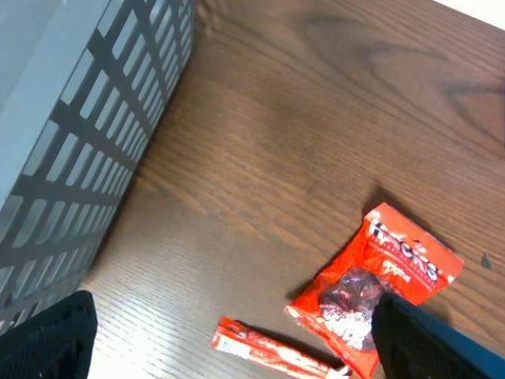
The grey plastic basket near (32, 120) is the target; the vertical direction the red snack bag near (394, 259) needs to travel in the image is up.
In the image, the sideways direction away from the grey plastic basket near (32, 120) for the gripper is right.
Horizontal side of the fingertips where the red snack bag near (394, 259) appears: right
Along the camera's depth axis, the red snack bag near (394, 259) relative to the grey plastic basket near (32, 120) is farther.
